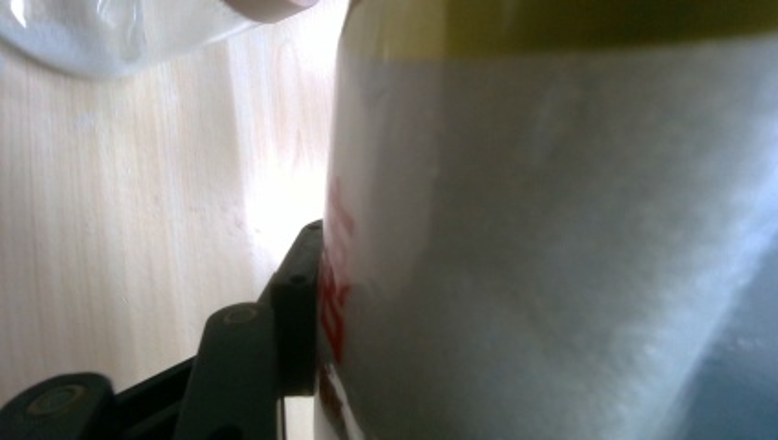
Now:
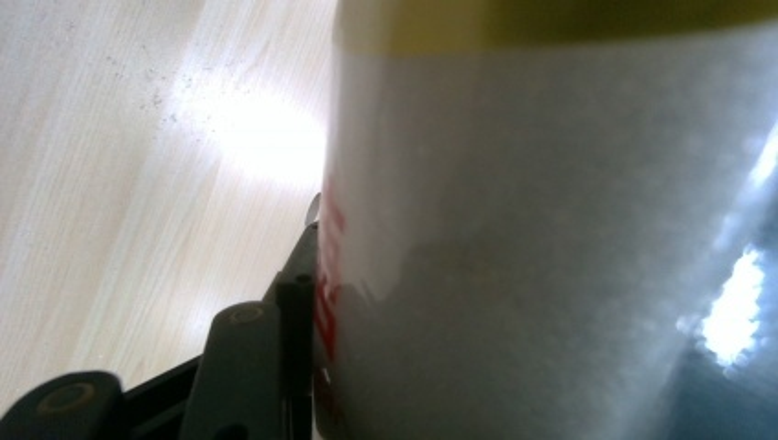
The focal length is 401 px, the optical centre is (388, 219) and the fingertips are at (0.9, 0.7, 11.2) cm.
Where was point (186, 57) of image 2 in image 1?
[244, 178]
